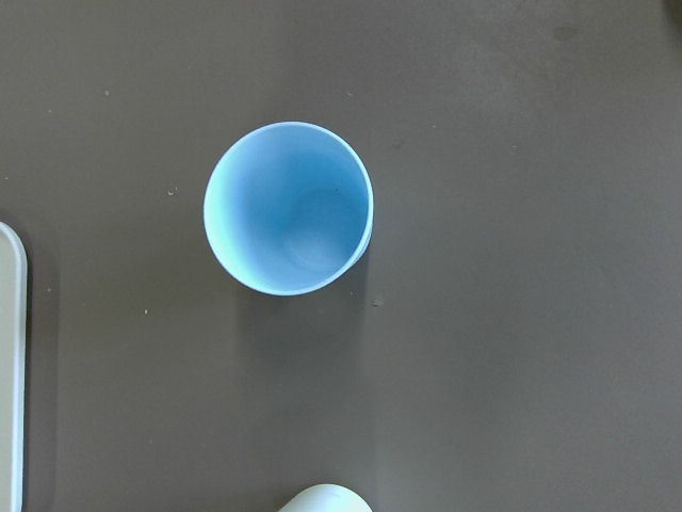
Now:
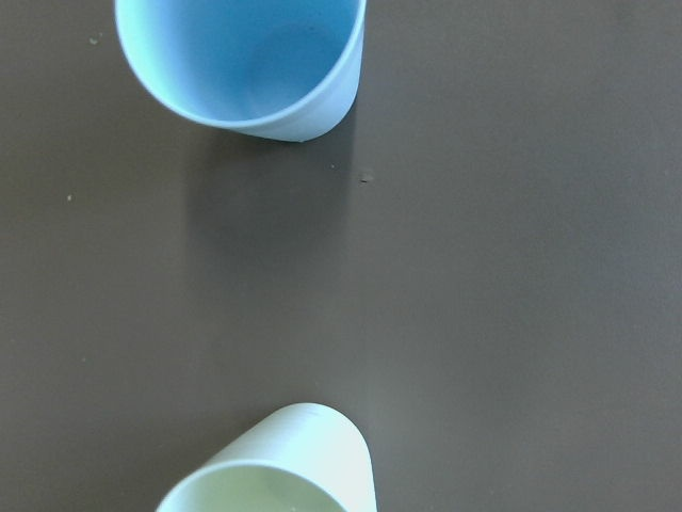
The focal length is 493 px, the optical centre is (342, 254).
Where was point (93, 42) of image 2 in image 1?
[170, 194]
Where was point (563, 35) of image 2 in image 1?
[527, 200]
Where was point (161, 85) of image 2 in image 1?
[233, 260]
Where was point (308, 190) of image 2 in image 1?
[332, 311]
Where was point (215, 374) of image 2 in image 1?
[256, 457]
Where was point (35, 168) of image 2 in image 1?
[121, 287]
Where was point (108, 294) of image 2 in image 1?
[172, 389]
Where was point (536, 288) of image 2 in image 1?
[511, 394]
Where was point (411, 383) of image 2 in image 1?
[413, 469]
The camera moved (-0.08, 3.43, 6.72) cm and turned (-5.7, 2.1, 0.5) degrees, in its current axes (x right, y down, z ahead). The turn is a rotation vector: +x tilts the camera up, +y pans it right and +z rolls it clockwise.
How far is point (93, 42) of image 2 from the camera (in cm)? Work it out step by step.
In image 1: (170, 194)
Lens distortion: small
With the camera's turn undone = (170, 194) rotated by (5.7, -2.1, -0.5) degrees = (145, 144)
Disparity in y = 144 − 42 = 102 px
Pixels from centre = 144 − 254 = -110 px
Depth = (focal length × move down − pixels from centre × move ahead) / disparity = (493 × 3.43 − (-110) × 6.72) / 102 = (1690.99 − (-739.2)) / 102 = 2430.19 / 102 = 23.8 cm
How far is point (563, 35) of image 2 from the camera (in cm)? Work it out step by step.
In image 1: (527, 200)
Lens distortion: small
With the camera's turn undone = (527, 200) rotated by (5.7, -2.1, -0.5) degrees = (509, 149)
Disparity in y = 149 − 35 = 114 px
Pixels from centre = 149 − 254 = -105 px
Depth = (focal length × move down − pixels from centre × move ahead) / disparity = (493 × 3.43 − (-105) × 6.72) / 114 = (1690.99 − (-705.6)) / 114 = 2396.59 / 114 = 21.0 cm
